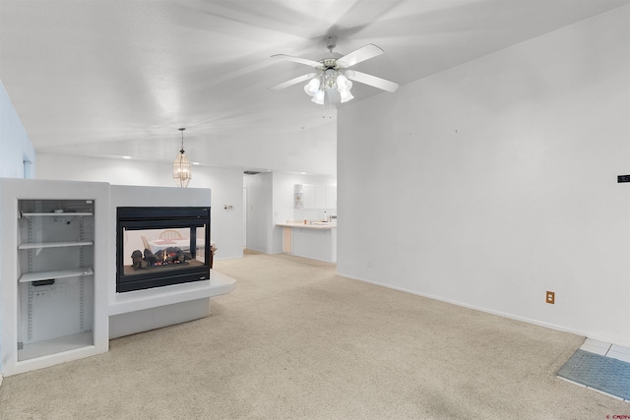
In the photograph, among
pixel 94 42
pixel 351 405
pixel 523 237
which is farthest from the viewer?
pixel 523 237

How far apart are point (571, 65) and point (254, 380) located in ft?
13.6

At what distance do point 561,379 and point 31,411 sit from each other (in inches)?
140

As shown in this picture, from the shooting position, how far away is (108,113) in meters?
4.20

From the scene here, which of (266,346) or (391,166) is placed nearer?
(266,346)

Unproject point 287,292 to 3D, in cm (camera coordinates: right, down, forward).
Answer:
(-40, 122, 472)

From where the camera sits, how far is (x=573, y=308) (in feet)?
10.6

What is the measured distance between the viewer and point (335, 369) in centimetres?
247

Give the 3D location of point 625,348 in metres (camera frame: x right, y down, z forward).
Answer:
(2.79, 1.25, 2.87)

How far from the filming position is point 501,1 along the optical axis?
270 cm

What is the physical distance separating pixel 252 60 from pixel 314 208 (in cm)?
642

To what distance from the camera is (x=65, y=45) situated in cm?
235

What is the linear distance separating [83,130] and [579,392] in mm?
6360

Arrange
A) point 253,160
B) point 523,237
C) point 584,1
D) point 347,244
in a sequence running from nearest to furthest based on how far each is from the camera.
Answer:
point 584,1 < point 523,237 < point 347,244 < point 253,160

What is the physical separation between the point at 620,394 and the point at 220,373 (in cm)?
277

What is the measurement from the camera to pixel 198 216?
11.5 feet

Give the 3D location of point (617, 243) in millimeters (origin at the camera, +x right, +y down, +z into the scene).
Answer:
(2812, 311, 2971)

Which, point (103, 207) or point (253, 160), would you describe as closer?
point (103, 207)

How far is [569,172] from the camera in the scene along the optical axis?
3.24 metres

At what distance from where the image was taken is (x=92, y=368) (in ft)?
8.16

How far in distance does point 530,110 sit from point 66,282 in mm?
4945

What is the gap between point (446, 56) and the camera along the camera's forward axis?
12.5 ft

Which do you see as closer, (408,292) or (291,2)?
(291,2)
